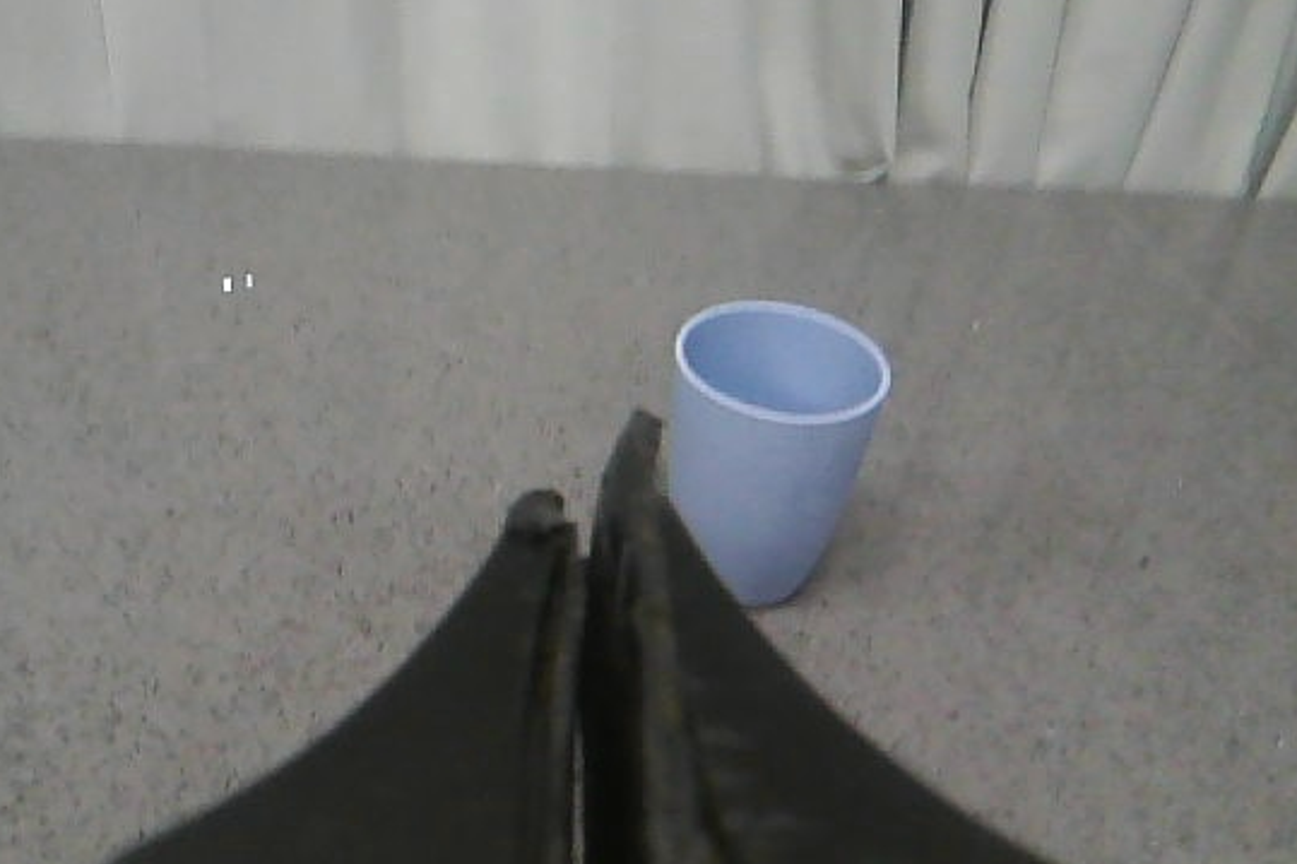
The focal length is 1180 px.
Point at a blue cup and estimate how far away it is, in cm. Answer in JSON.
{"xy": [783, 386], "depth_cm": 47.4}
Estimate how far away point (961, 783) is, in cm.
40.7
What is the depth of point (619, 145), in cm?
81.4
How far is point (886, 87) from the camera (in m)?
0.792
